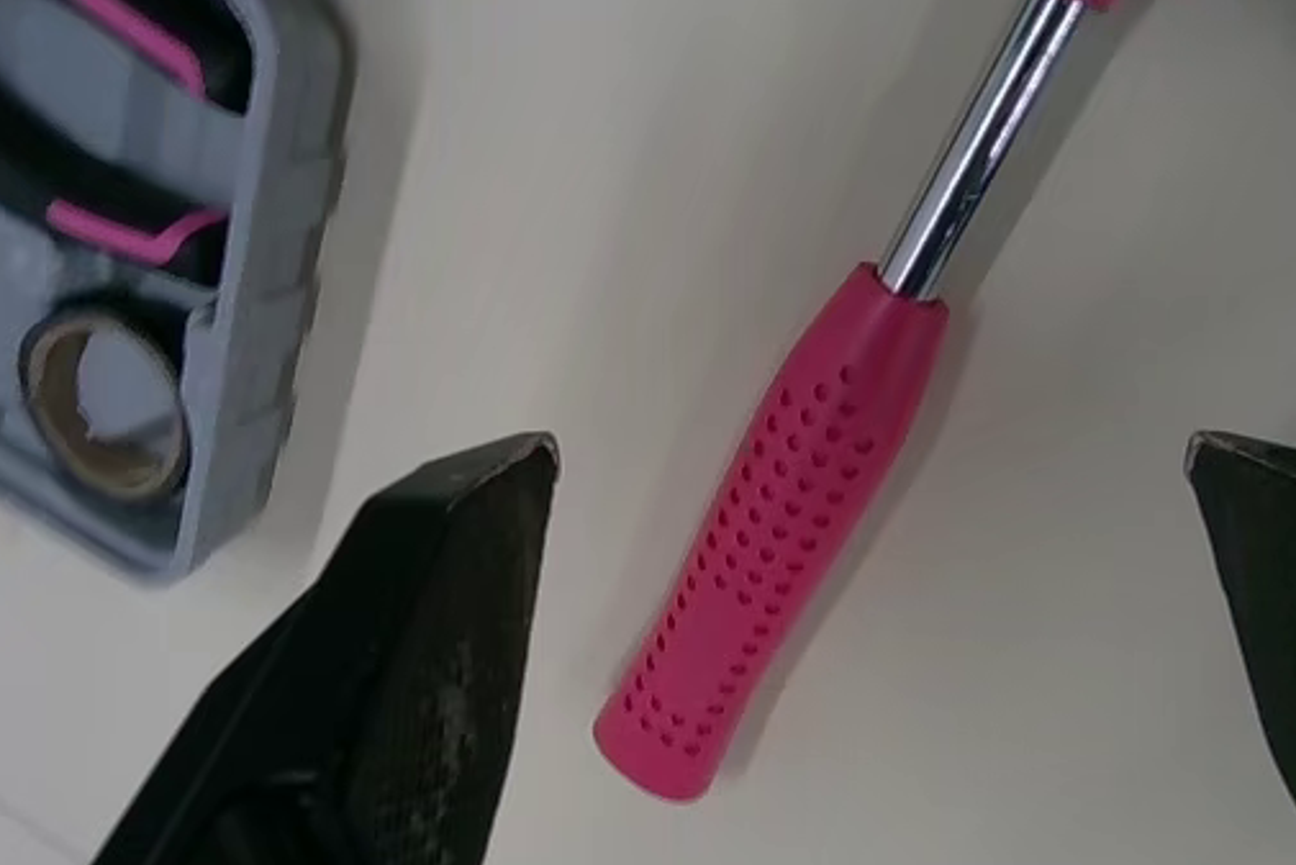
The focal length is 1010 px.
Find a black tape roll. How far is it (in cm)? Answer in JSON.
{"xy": [132, 473], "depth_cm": 19.5}
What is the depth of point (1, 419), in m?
0.20
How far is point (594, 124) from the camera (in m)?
0.16
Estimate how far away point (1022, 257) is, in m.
0.14
